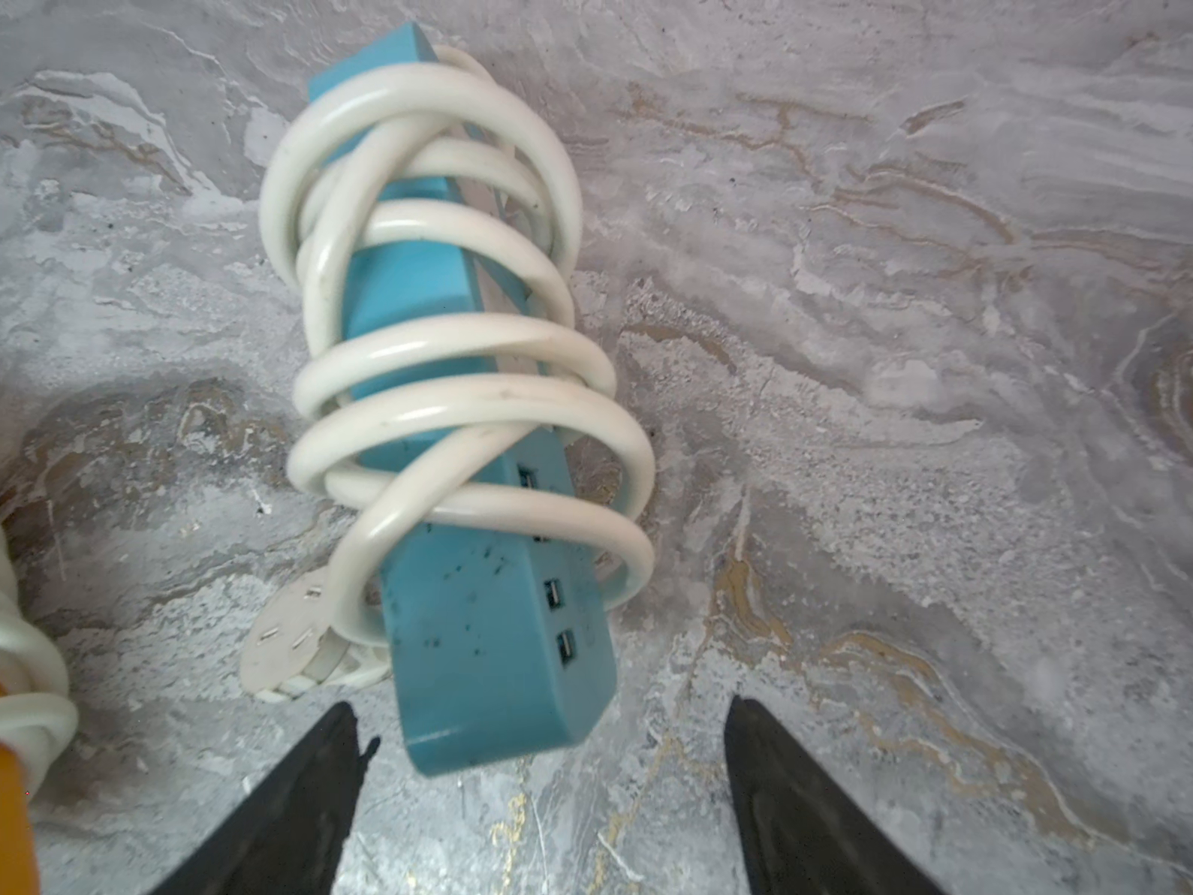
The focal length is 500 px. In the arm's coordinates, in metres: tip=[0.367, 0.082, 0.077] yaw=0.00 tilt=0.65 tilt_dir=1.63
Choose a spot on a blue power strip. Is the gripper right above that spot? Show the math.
Blue power strip: at (496, 624)
Where the gripper would land: (553, 731)
Gap right in the picture ~ -0.010 m
Gap up in the picture ~ 0.019 m
Picture right, in the arm's axes = (cos(yaw), sin(yaw)) = (cos(0.00), sin(0.00)) = (1.000, 0.000)
Picture up, in the arm's axes = (-sin(yaw), cos(yaw)) = (0.000, 1.000)
Move = gap right * picture right + gap up * picture up = -0.010 * (1.000, 0.000) + 0.019 * (0.000, 1.000) = (-0.010, 0.019) m
Goal = tip + move = (0.367, 0.082) + (-0.010, 0.019) = (0.357, 0.101) m
Distance to move = sqrt((-0.010)**2 + 0.019**2) = 0.021 m
Lined up (within 0.02 m)? 0.021 >= 0.02, so no
